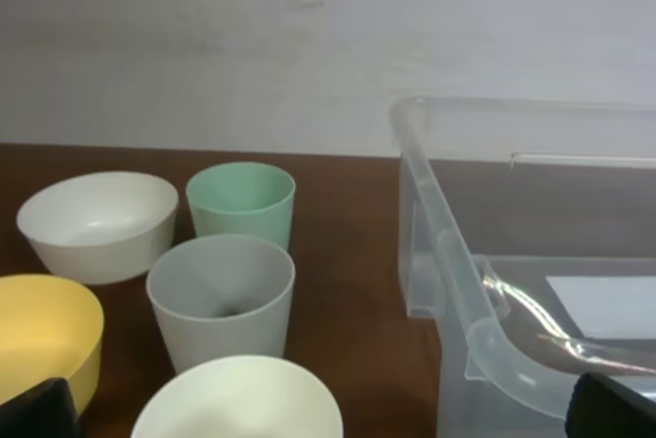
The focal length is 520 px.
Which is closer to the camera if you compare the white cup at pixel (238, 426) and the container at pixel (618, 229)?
Going with the white cup.

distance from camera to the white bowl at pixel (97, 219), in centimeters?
Looks like 45.1 cm.

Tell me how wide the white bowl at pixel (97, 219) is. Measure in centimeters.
That'd be about 11.1 cm.

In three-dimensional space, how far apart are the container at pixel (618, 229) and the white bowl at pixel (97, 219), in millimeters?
Close to 446 mm.

